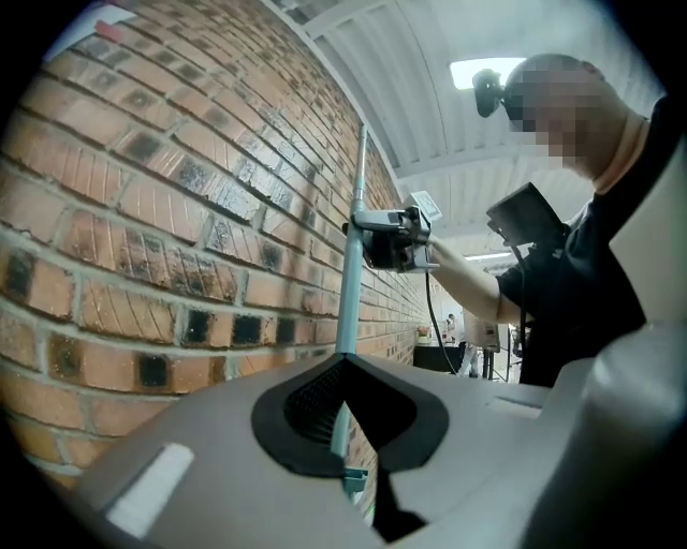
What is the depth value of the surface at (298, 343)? 0.29 meters.
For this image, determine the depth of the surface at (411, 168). 1.56 meters.
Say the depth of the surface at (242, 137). 0.21 meters.
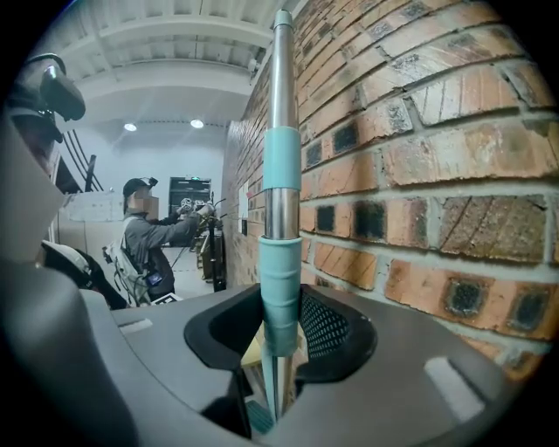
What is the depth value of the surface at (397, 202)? 0.11 meters.
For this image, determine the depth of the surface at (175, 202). 4.99 meters.
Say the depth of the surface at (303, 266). 0.27 meters.
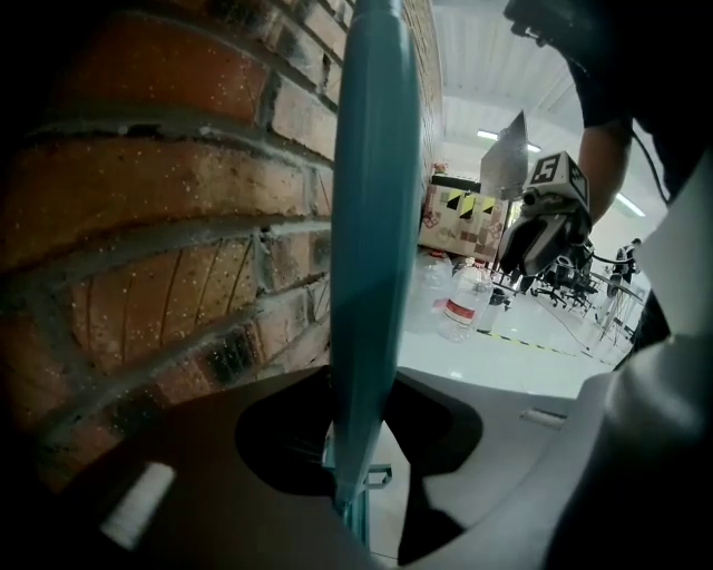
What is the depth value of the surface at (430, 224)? 0.77 meters.
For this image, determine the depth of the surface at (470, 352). 0.85 meters.
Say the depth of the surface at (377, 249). 0.05 meters.
